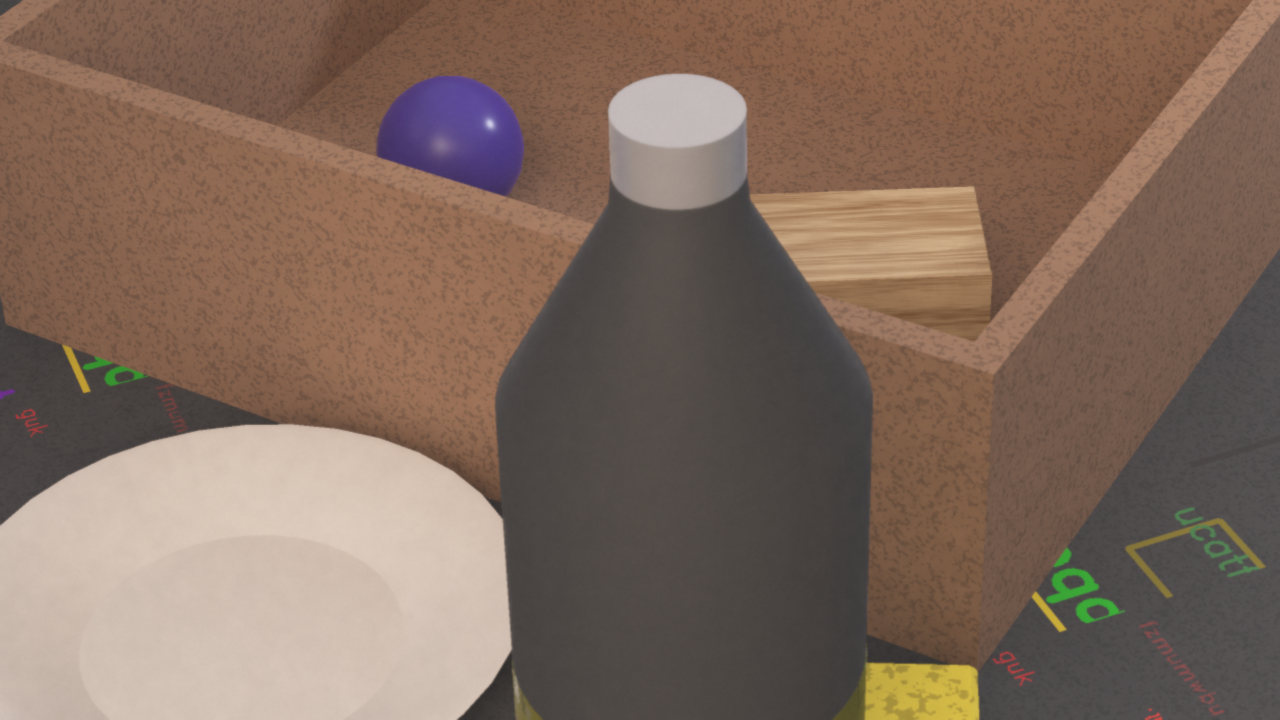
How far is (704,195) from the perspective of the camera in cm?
64.8

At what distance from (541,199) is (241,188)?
0.621 feet

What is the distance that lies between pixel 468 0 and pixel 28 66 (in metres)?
0.301

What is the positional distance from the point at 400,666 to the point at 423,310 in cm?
12.1

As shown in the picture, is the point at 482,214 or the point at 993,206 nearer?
the point at 482,214

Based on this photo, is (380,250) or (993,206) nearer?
(380,250)

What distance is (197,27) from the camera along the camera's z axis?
1158mm

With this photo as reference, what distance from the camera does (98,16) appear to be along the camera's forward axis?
3.614ft

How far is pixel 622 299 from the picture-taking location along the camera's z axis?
65.9cm

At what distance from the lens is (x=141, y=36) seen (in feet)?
3.702

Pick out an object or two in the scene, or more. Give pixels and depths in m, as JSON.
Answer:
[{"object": "ball", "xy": [454, 133], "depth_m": 1.129}]

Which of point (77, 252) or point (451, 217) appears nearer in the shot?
point (451, 217)

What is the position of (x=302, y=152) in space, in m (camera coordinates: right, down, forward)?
(-0.112, -0.069, 0.994)

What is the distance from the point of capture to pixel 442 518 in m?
1.005

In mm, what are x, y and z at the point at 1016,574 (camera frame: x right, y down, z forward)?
(121, 69, 966)

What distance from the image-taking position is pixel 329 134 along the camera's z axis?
4.005 feet

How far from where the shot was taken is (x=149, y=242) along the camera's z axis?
1056 mm

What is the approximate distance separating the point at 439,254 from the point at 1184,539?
0.878 feet
